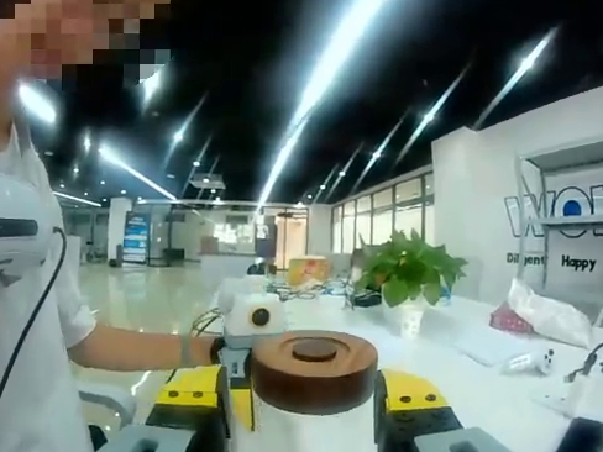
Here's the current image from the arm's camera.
Taking depth into account, the spot at pixel 459,409 and the spot at pixel 324,305 are 0.74 m apart.
The spot at pixel 351,82 appears at a camera distance of 2.70 m.
From the lens, the spot at pixel 174,259 is about 5.17 m away.
From the viewpoint, the spot at pixel 324,305 is farther than the spot at pixel 489,369 by approximately 0.62 m.
The depth of the spot at pixel 415,69 is 2.31 m.
